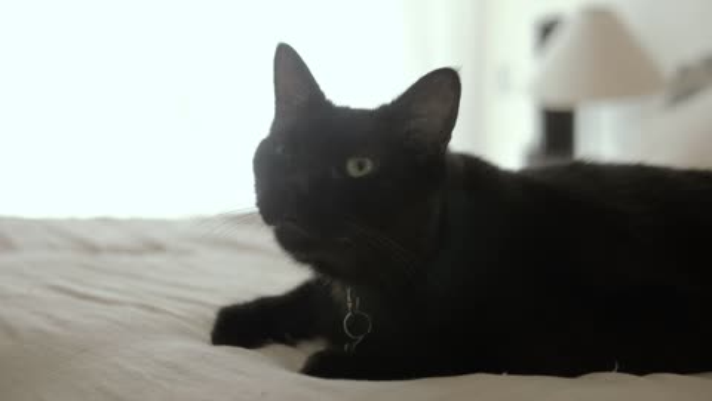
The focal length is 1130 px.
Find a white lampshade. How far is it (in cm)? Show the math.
Location: (594, 63)
Opposite edges: (539, 70), (648, 57)
Apparent size = sqrt((648 - 539)**2 + (70 - 57)**2) = 110 px
Actual size ~ 27.0 cm
Distance from the camera = focal length * actual size / apparent size = 1130 * 27.0 / 110 = 277.4 cm
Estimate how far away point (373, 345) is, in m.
1.39
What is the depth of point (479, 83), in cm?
351.6
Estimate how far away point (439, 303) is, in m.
1.38
